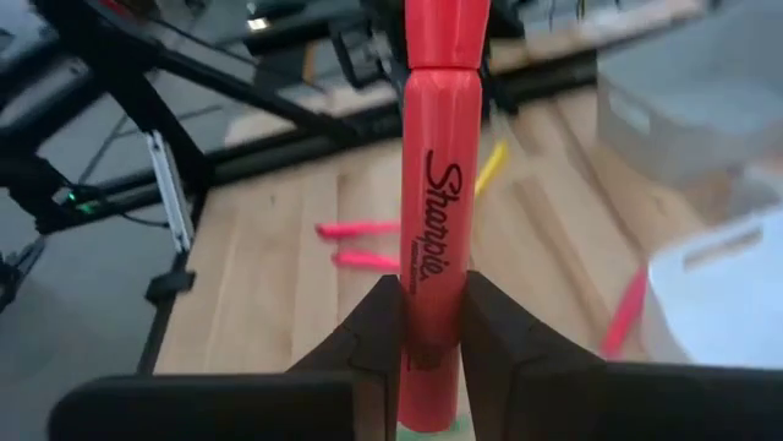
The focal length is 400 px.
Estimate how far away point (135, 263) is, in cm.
181.3
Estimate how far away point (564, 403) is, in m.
0.050
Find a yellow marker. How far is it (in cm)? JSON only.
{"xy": [496, 161], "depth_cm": 45.9}
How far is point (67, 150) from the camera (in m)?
2.849
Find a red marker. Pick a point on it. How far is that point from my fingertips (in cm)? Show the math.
Where the fingertips would meet: pixel (426, 291), depth: about 10.9 cm
Red marker: pixel (444, 22), depth: about 7.8 cm
Forward = object depth - fingertip depth = 7.8 - 10.9 = -3.1 cm
Right of the fingertips: about 0.1 cm
Down from the fingertips: about -5.8 cm
Straight-line distance = sqrt(forward^2 + right^2 + down^2) = sqrt((-3.1)^2 + 0.1^2 + (-5.8)^2) = 6.6 cm
